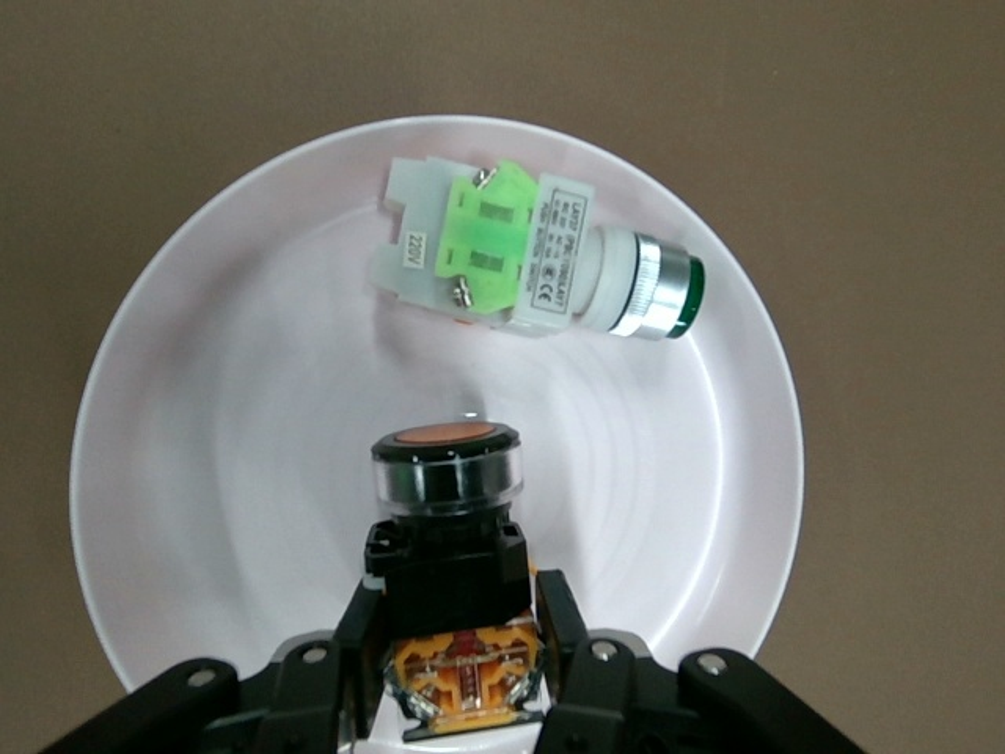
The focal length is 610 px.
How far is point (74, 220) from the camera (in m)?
0.151
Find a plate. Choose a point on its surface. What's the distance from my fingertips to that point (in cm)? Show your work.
Where the fingertips would meet: at (466, 600), depth ≈ 16.4 cm
Plate: at (253, 369), depth ≈ 15.8 cm
Ahead = object depth - fingertip depth = 15.8 - 16.4 = -0.6 cm
Right of the fingertips ≈ -5.5 cm
Down from the fingertips ≈ -6.2 cm
Total distance = √(ahead² + right² + down²) = √((-0.6)² + (-5.5)² + (-6.2)²) = 8.3 cm
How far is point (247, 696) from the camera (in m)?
0.111
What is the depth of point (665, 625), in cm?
17.7
